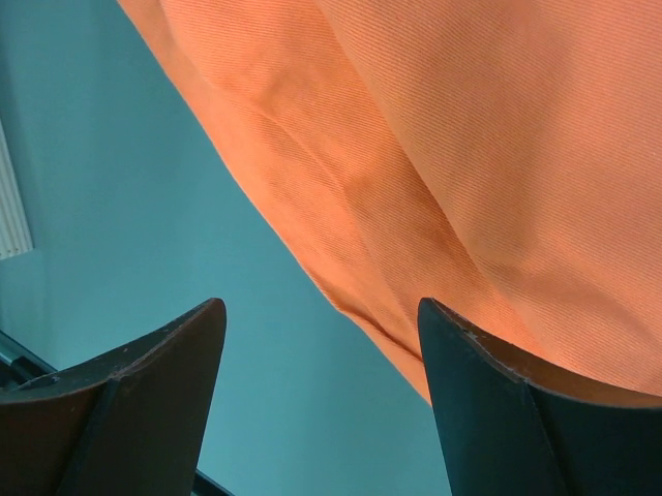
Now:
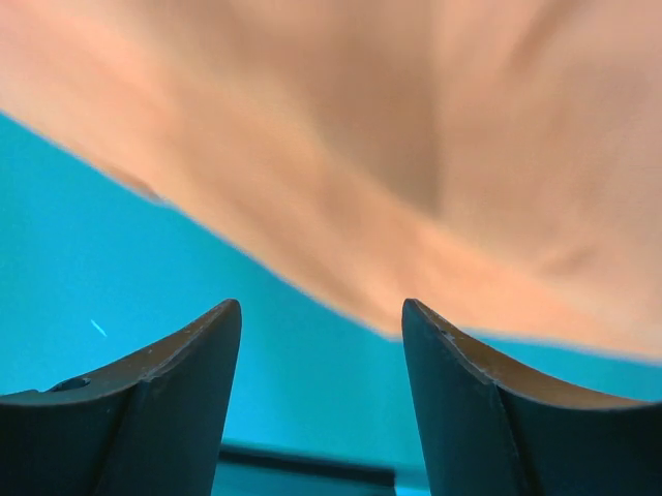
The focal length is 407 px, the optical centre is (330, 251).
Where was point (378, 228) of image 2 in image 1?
hidden
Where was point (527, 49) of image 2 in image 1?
out of view
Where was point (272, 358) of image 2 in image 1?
[341, 481]
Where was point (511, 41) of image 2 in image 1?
out of view
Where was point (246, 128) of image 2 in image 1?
hidden
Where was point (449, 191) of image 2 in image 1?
hidden
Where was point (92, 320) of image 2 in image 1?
hidden
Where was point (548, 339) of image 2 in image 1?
out of view
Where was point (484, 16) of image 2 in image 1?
out of view
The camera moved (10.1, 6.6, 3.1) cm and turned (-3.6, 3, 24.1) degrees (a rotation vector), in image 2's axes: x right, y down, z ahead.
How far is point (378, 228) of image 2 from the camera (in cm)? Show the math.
Match in image 1: hidden, so can't triangulate
Depth by eye ≈ 21.3 cm
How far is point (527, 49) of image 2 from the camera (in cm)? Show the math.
Match in image 1: out of view, so can't triangulate
Depth by eye ≈ 15.7 cm
